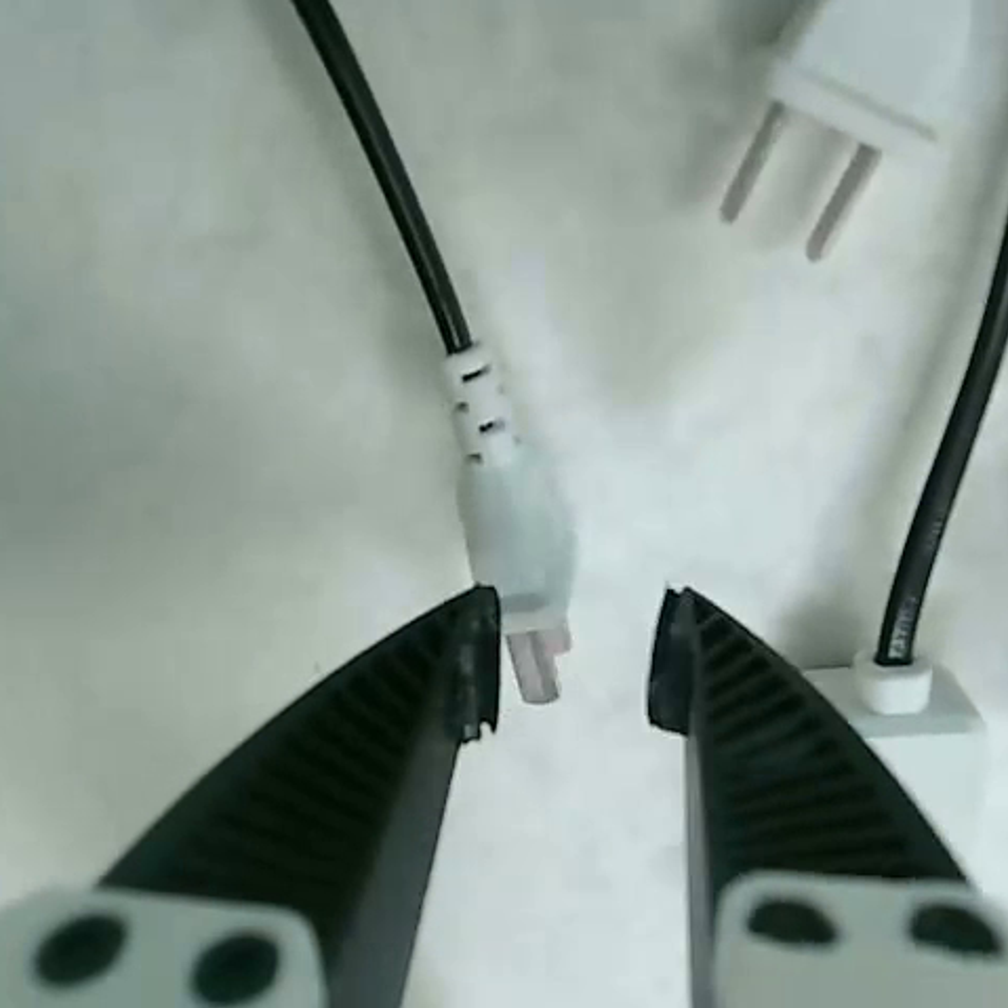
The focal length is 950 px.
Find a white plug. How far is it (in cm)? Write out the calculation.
Position in the image: (870, 68)
Endpoints: (769, 89), (935, 144)
Span in pixels = sqrt((935 - 769)**2 + (144 - 89)**2) = 175 px
True span ~ 2.0 cm
Distance from the camera = focal length * true span / span in pixels = 950 * 2.0 / 175 = 10.9 cm
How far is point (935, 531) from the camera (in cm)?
14.1
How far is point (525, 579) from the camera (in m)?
0.145
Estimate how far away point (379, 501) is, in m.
0.151
